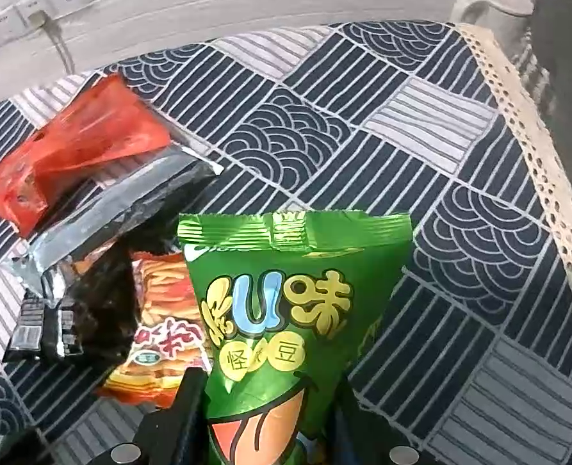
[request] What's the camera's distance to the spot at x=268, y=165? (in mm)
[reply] 268 millimeters
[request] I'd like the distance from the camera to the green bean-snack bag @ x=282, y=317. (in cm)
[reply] 9.9 centimeters
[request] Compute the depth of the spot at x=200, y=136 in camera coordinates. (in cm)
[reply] 28.4 centimeters
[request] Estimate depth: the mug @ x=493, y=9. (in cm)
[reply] 56.9 centimeters
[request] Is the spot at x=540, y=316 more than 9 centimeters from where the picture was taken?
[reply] yes
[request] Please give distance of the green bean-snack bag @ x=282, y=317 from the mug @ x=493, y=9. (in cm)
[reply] 74.8 centimeters
